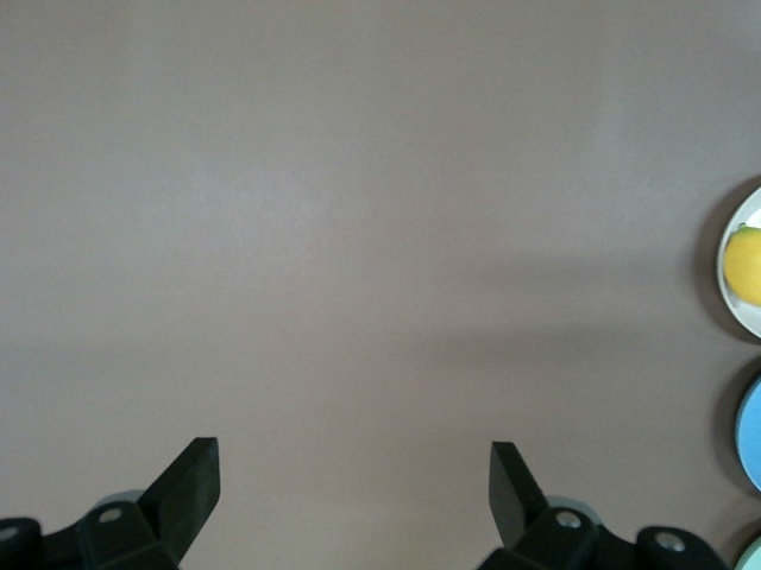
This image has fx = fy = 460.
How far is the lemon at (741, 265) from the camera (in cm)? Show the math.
Physical span: about 8.7 cm
Endpoints: (741, 226), (741, 299)
Span in pixels = 299 - 226 = 73 px
Distance = focal length * physical span / span in pixels = 460 * 8.7 / 73 = 54.8 cm
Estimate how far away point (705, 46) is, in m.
0.515
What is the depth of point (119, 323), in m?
0.571
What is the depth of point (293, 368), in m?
0.576
